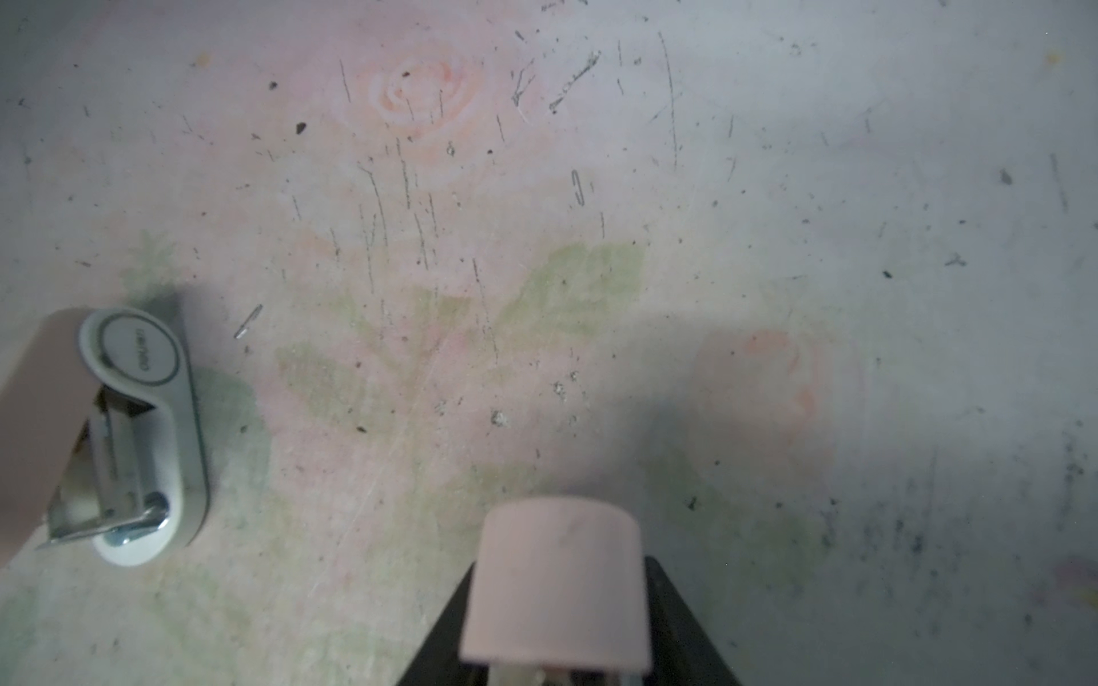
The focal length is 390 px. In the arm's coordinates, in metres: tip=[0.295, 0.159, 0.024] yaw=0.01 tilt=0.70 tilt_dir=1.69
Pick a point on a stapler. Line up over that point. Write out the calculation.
Stapler: at (100, 444)
Going straight down, the gripper lands at: (553, 580)
Gap right in the picture ≈ -0.119 m
Gap up in the picture ≈ 0.031 m
Picture right, in the arm's axes = (cos(yaw), sin(yaw)) = (cos(0.01), sin(0.01)) = (1.000, 0.010)
Picture up, in the arm's axes = (-sin(yaw), cos(yaw)) = (-0.010, 1.000)
Move = gap right * picture right + gap up * picture up = -0.119 * (1.000, 0.010) + 0.031 * (-0.010, 1.000) = (-0.119, 0.030) m
Goal = tip + move = (0.295, 0.159) + (-0.119, 0.030) = (0.176, 0.189) m
Length of the move = sqrt((-0.119)^2 + 0.030^2) = 0.123 m
Lined up to begin with (within 0.02 m)? 0.123 >= 0.02, so no
